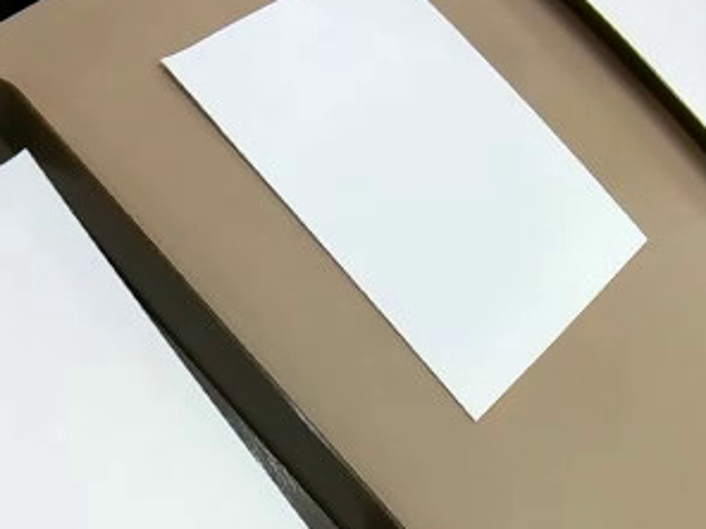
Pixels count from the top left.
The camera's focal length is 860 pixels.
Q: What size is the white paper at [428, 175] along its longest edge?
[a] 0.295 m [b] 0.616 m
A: a
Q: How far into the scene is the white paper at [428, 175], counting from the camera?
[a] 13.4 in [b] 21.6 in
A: b
